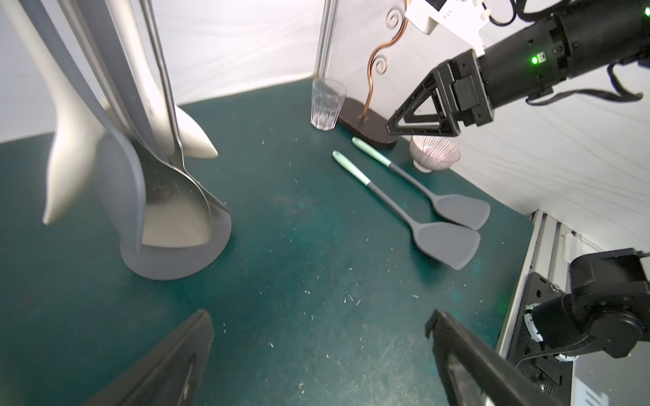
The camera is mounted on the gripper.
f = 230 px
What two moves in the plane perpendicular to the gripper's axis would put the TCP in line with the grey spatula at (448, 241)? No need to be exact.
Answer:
It's 0.21 meters to the right and 0.14 meters down in the gripper's frame.
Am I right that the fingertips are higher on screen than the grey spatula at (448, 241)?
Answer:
No.
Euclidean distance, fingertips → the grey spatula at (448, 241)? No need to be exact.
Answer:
My estimate: 0.35 meters.
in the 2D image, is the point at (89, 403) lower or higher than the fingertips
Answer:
In the 2D image, the point at (89, 403) appears lower than the fingertips.
